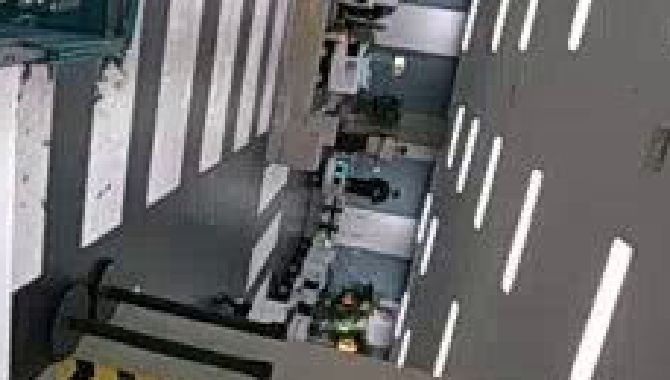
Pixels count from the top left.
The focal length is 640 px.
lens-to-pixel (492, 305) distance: 23 ft.
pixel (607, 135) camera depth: 16 ft.
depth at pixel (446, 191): 41 ft.
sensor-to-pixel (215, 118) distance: 14 ft.
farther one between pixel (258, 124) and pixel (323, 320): Pixel (323, 320).
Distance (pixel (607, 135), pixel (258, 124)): 9 ft.
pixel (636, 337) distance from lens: 12 ft.
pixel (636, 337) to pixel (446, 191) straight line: 29 ft.
